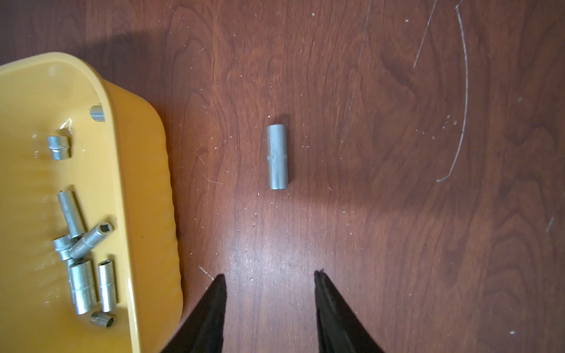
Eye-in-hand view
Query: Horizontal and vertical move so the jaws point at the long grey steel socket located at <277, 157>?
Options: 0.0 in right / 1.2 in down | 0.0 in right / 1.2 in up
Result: 0.0 in right / 1.2 in up
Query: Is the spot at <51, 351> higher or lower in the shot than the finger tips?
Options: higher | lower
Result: lower
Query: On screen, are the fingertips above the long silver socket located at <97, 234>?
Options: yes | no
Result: no
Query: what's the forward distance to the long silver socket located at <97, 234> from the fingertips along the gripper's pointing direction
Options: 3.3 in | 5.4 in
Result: 3.3 in
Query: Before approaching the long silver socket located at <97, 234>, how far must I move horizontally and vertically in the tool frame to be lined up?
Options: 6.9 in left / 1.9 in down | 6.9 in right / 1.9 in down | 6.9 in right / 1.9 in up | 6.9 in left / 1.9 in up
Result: 6.9 in left / 1.9 in down
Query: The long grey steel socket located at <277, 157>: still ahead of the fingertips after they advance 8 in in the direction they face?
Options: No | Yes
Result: No
